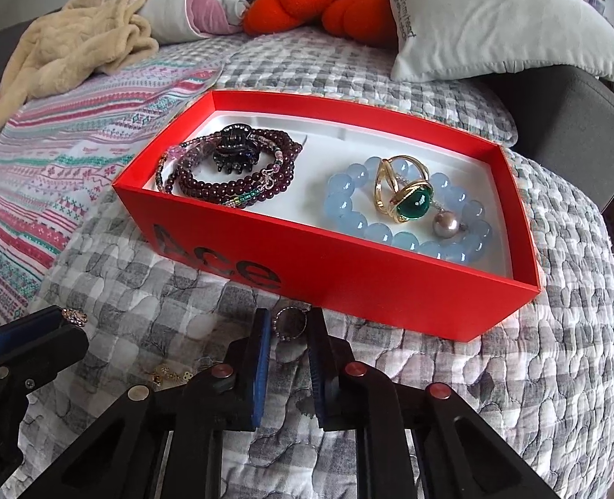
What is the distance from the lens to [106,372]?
102mm

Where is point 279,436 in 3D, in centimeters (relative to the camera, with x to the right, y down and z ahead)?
(-1.0, 7.8, 9.6)

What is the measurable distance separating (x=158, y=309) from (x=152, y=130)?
0.260 metres

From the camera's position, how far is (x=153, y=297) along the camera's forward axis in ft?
0.427

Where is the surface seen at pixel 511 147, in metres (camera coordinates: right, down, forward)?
(0.260, -0.126, 0.261)

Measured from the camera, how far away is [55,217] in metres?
0.212

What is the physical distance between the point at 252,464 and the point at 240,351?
5.4cm

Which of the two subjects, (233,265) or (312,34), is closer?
(233,265)

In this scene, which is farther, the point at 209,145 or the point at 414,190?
the point at 209,145

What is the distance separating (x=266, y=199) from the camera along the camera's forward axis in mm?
120

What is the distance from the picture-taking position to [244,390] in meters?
0.070

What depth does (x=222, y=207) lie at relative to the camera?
0.090 metres

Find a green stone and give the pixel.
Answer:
(411,199)

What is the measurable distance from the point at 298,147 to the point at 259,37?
0.573 m

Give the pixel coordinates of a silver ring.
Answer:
(290, 325)

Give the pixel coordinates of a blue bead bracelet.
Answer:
(393, 240)

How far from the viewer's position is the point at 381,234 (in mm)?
101

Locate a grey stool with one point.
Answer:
(569,123)

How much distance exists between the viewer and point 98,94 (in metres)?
0.393

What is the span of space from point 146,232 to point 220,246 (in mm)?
49

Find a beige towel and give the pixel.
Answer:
(74, 46)

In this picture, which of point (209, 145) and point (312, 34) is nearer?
point (209, 145)
